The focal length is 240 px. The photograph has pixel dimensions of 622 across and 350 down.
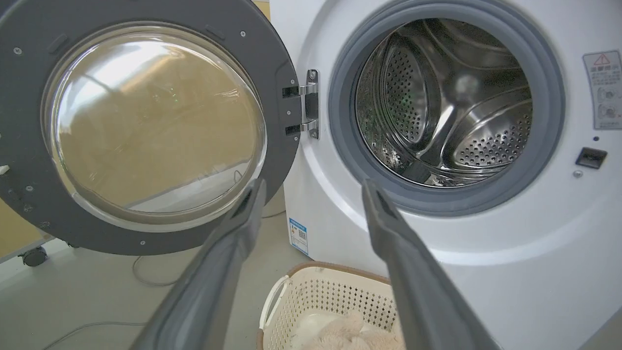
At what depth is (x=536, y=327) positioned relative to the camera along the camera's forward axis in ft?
1.17

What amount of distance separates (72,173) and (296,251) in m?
0.61

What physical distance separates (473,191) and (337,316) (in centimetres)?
43.3

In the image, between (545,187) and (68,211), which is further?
(68,211)

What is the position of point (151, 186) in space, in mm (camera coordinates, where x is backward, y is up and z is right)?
(-367, -17, -247)

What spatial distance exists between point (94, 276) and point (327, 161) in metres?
0.80

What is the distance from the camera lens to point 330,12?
400 millimetres

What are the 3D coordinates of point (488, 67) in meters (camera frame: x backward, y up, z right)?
(-0.580, 0.265, 0.438)

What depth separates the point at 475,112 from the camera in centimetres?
63.7

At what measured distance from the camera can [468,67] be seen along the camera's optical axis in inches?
23.96

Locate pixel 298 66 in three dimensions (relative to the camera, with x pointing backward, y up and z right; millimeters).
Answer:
(-475, 216, -26)

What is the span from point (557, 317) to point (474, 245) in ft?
0.47

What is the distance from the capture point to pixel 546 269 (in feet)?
1.04

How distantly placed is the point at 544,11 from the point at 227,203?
487 mm

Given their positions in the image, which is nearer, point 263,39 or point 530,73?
point 530,73

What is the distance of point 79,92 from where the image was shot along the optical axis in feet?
0.96

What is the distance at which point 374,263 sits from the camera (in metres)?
0.54

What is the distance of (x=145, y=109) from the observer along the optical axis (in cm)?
33.1

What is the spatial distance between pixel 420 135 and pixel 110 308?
1019 mm

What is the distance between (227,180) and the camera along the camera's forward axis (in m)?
0.42

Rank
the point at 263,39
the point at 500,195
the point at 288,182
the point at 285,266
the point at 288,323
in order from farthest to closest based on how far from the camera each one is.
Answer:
the point at 285,266, the point at 288,182, the point at 288,323, the point at 263,39, the point at 500,195

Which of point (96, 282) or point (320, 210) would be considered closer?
point (320, 210)

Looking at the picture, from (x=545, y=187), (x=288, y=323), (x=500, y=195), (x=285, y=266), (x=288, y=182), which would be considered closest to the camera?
(x=545, y=187)
